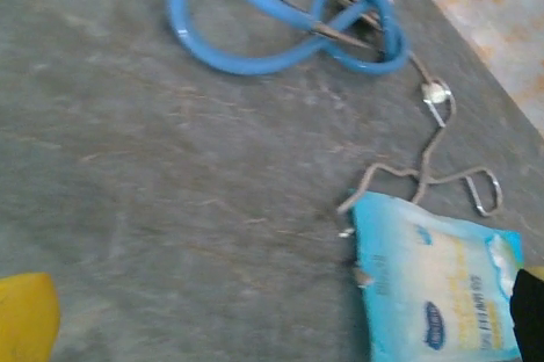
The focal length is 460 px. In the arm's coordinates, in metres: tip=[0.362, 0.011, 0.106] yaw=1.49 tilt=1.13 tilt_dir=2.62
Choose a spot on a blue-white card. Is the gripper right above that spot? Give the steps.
Blue-white card: pixel (440, 291)
Spot straight below the gripper: (105, 327)
Error right in the image ≈ 0.179 m
Error up in the image ≈ 0.025 m
Image right, in the arm's axes = (cos(yaw), sin(yaw)) = (cos(1.49), sin(1.49)) = (0.081, 0.997)
Image up, in the arm's axes = (-sin(yaw), cos(yaw)) = (-0.997, 0.081)
Move = error right × image right + error up × image up = 0.179 × (0.081, 0.997) + 0.025 × (-0.997, 0.081) = (-0.010, 0.180) m
Target = tip + move = (0.362, 0.011) + (-0.010, 0.180) = (0.352, 0.191) m
Distance to move = √((-0.010)² + 0.180²) = 0.180 m
Lined up (within 0.02 m)? 0.180 ≥ 0.02, so no
